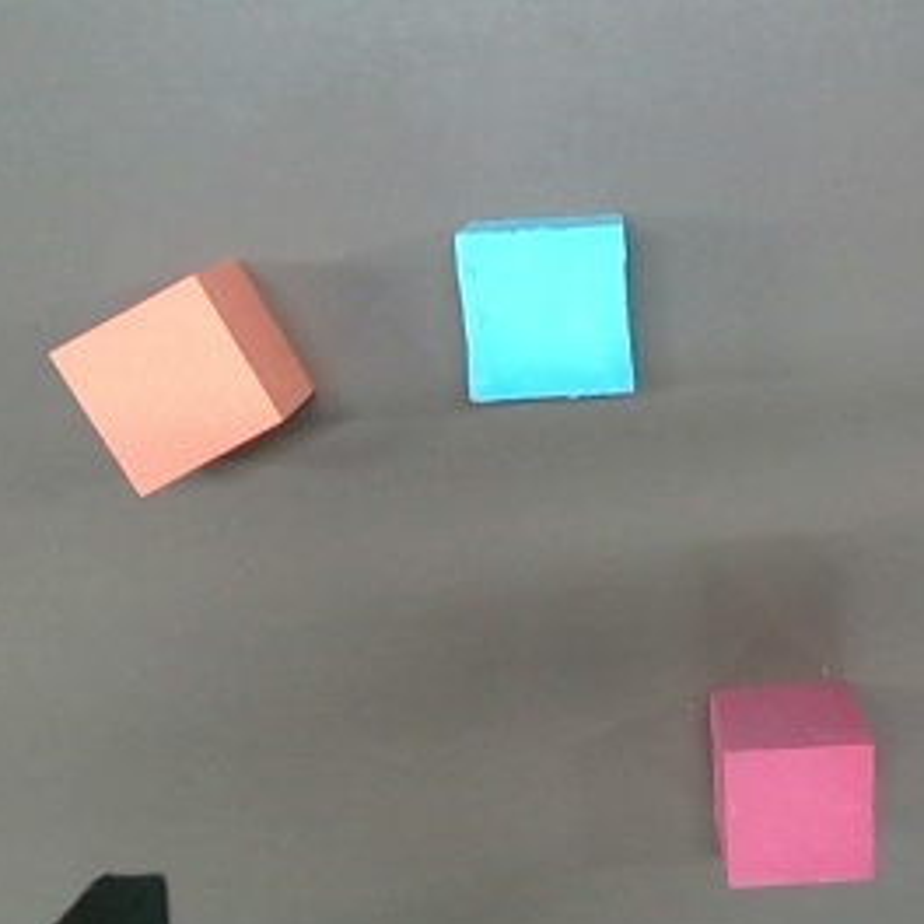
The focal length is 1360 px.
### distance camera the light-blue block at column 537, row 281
47.6 centimeters

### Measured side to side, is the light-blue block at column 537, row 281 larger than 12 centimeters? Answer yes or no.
no

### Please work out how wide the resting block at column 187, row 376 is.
7.5 centimeters

